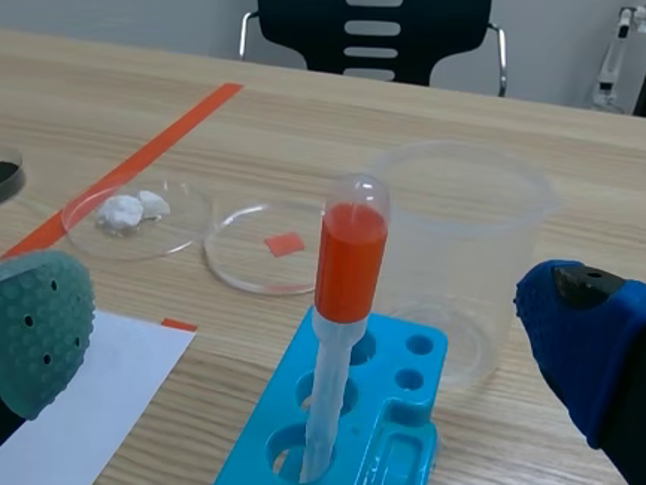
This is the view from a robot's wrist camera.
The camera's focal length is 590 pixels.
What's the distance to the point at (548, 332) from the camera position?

0.106 m

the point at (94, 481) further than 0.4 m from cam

Nope

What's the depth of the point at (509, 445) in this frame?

0.244 m

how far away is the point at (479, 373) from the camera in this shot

0.265 m

